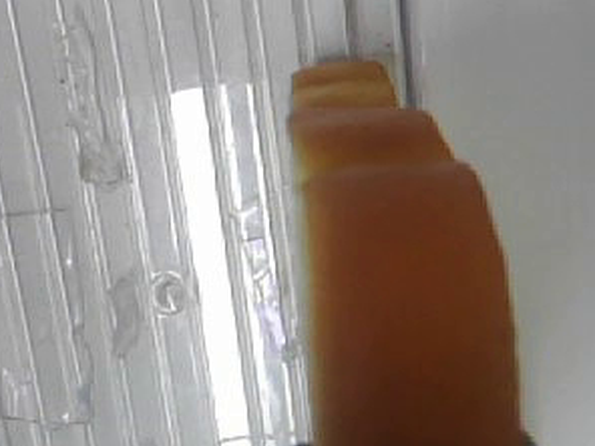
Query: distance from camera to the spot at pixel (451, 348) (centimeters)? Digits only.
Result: 8.8
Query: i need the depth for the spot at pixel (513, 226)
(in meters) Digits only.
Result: 0.223
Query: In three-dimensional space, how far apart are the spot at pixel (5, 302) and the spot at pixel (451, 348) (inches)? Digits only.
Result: 7.2
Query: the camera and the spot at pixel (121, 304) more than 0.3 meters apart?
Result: nope
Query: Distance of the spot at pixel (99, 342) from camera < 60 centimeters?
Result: yep
